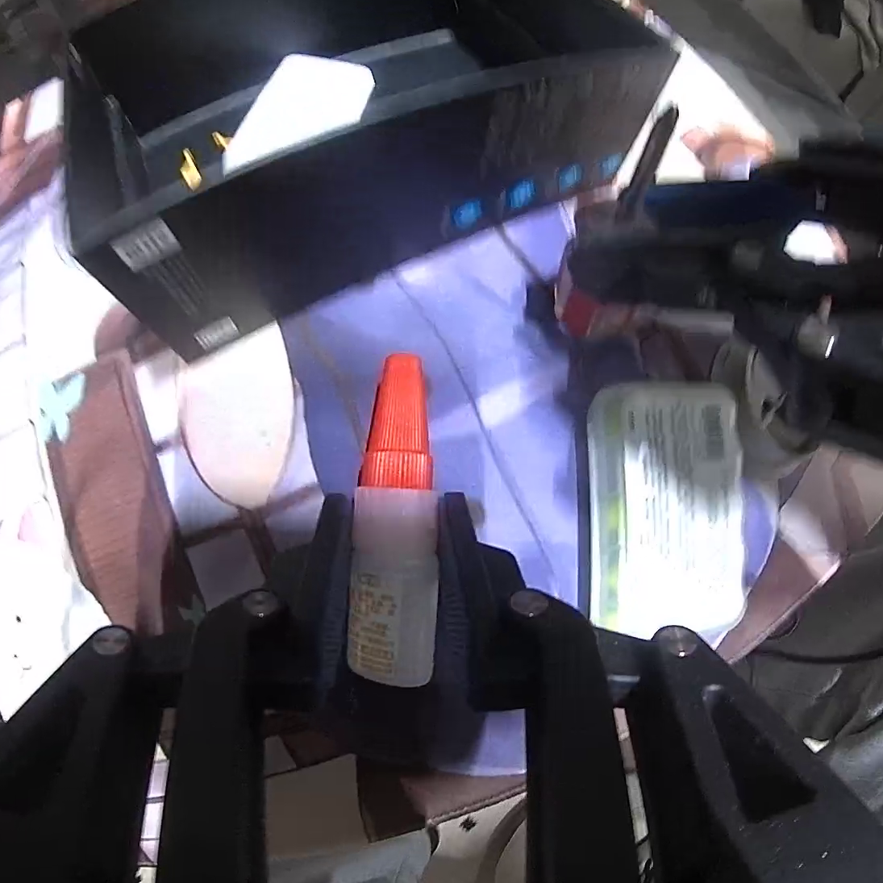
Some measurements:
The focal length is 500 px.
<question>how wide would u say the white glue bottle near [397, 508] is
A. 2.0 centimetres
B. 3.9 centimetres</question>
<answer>A. 2.0 centimetres</answer>
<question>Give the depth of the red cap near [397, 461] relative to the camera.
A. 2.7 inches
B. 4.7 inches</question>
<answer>B. 4.7 inches</answer>
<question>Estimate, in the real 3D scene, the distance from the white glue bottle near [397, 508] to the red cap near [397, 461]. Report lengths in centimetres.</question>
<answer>1.2 centimetres.</answer>
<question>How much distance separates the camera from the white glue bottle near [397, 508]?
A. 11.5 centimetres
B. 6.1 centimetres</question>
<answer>A. 11.5 centimetres</answer>
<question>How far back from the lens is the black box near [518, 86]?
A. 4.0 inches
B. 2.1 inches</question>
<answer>A. 4.0 inches</answer>
